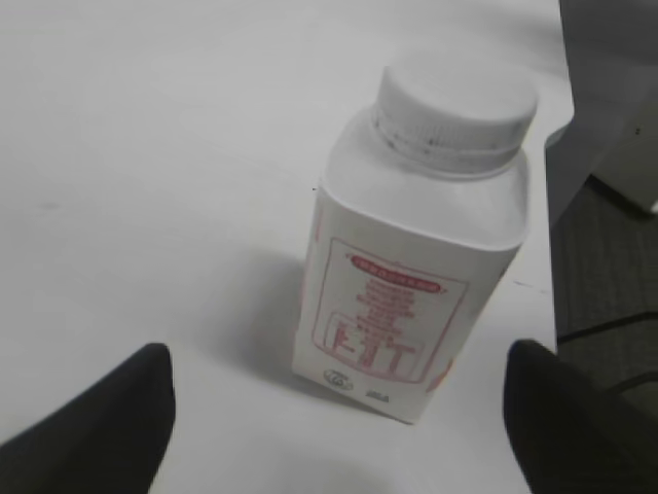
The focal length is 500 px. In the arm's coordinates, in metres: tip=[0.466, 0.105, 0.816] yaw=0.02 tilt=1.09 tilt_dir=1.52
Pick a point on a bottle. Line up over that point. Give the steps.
Bottle: at (418, 231)
Spot straight below the gripper: (310, 460)
Offset right in the picture ≈ 0.015 m
Offset up in the picture ≈ 0.027 m
Picture right, in the arm's axes = (cos(yaw), sin(yaw)) = (cos(0.02), sin(0.02)) = (1.000, 0.020)
Picture up, in the arm's axes = (-sin(yaw), cos(yaw)) = (-0.020, 1.000)
Move = offset right * picture right + offset up * picture up = 0.015 * (1.000, 0.020) + 0.027 * (-0.020, 1.000) = (0.014, 0.027) m
Goal = tip + move = (0.466, 0.105) + (0.014, 0.027) = (0.480, 0.132) m
Distance to move = sqrt(0.014^2 + 0.027^2) = 0.030 m
Lined up already (within 0.02 m)? 0.030 >= 0.02, so no
